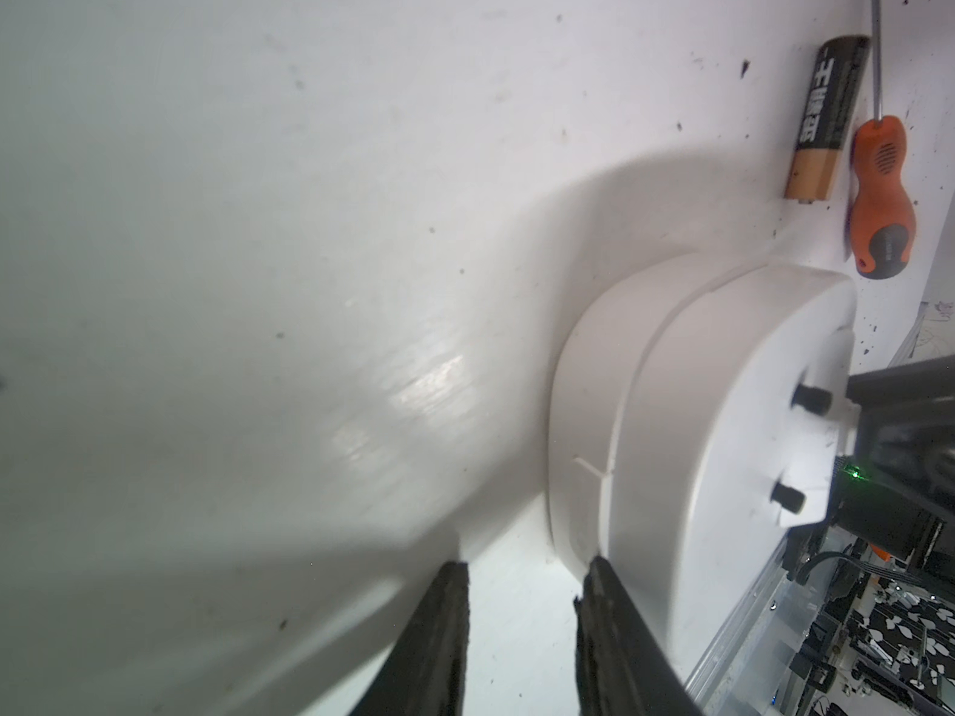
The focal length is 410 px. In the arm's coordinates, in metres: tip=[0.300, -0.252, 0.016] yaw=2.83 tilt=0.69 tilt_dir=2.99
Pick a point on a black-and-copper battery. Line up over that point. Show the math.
Black-and-copper battery: at (831, 112)
Where the gripper would land: (500, 547)
Gap right in the picture: about 0.134 m
Gap up in the picture: about 0.101 m
Picture right, in the arm's axes = (cos(yaw), sin(yaw)) = (cos(2.83), sin(2.83)) = (-0.952, 0.307)
Picture up, in the arm's axes = (-sin(yaw), cos(yaw)) = (-0.307, -0.952)
Move = gap right * picture right + gap up * picture up = 0.134 * (-0.952, 0.307) + 0.101 * (-0.307, -0.952) = (-0.159, -0.055) m
New position = tip + move = (0.300, -0.252) + (-0.159, -0.055) = (0.141, -0.307) m
Length of the move = sqrt((-0.159)^2 + (-0.055)^2) = 0.168 m
Lined up already (within 0.02 m)? 0.168 >= 0.02, so no
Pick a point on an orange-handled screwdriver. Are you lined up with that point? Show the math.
Orange-handled screwdriver: at (880, 195)
Where the gripper would land: (500, 547)
Gap right in the picture: about 0.218 m
Gap up in the picture: about 0.073 m
Picture right, in the arm's axes = (cos(yaw), sin(yaw)) = (cos(2.83), sin(2.83)) = (-0.952, 0.307)
Picture up, in the arm's axes = (-sin(yaw), cos(yaw)) = (-0.307, -0.952)
Move = gap right * picture right + gap up * picture up = 0.218 * (-0.952, 0.307) + 0.073 * (-0.307, -0.952) = (-0.230, -0.003) m
New position = tip + move = (0.300, -0.252) + (-0.230, -0.003) = (0.070, -0.255) m
Length of the move = sqrt((-0.230)^2 + (-0.003)^2) = 0.230 m
Lined up (within 0.02 m)? 0.230 >= 0.02, so no
